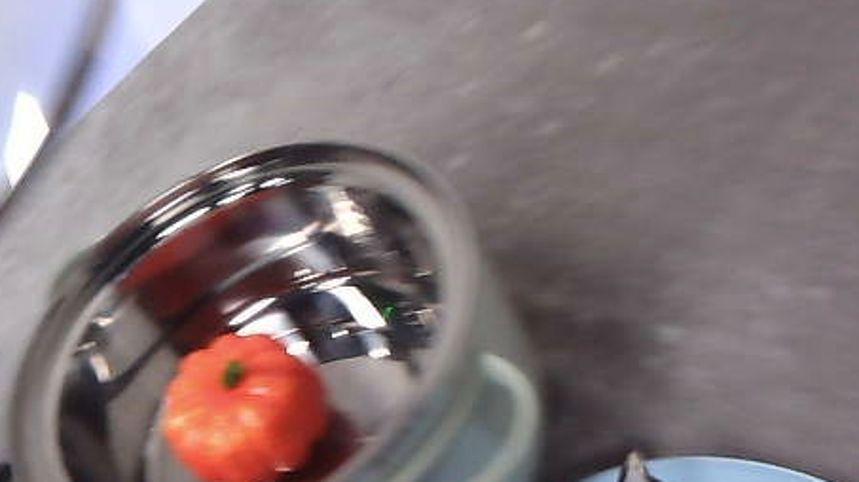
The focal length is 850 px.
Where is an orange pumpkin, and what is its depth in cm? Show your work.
Pixel: (245, 410)
Opposite edges: (178, 364), (305, 463)
Span in the image = √((305 - 178)² + (463 - 364)²) = 161 px
Physical span ≈ 8.0 cm
Distance from the camera = focal length × physical span / span in the image = 850 × 8.0 / 161 = 42.2 cm
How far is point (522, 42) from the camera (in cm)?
63.8
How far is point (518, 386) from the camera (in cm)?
32.2
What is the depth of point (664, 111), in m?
0.537
